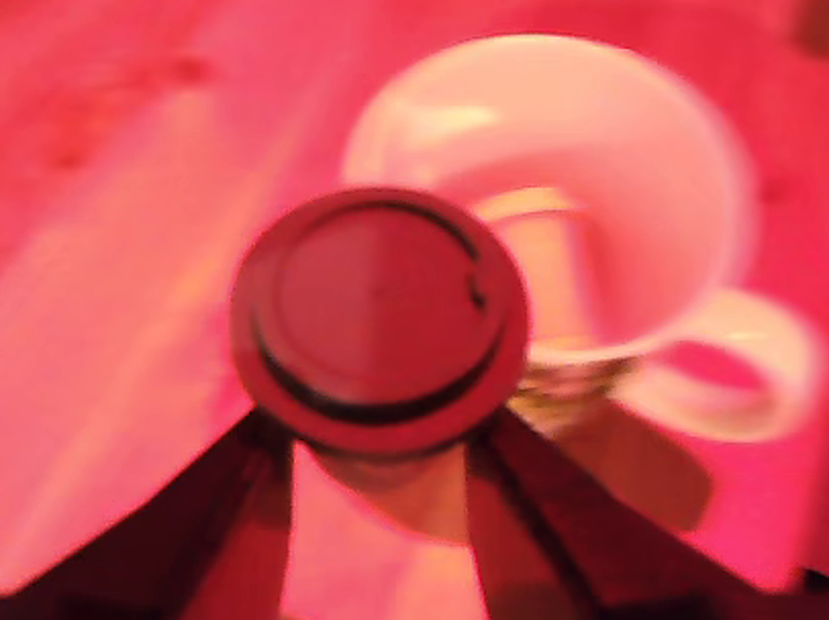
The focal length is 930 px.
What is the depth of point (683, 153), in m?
0.212
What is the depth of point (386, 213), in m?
0.104
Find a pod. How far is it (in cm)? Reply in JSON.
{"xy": [376, 317], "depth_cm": 9.6}
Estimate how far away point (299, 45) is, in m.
0.321
